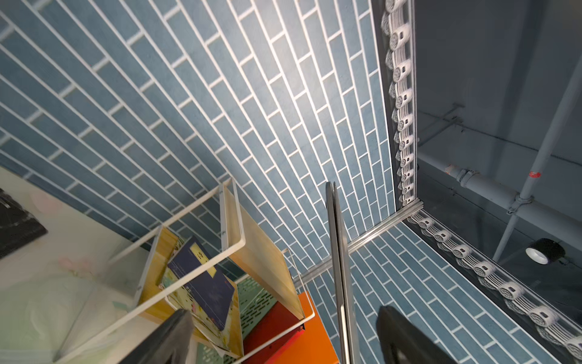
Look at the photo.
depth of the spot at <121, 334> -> That's 43.6 cm.
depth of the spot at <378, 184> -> That's 81.1 cm.
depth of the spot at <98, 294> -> That's 43.6 cm.
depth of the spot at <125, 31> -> That's 37.4 cm.
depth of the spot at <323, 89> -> That's 53.5 cm.
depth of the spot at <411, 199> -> That's 93.9 cm.
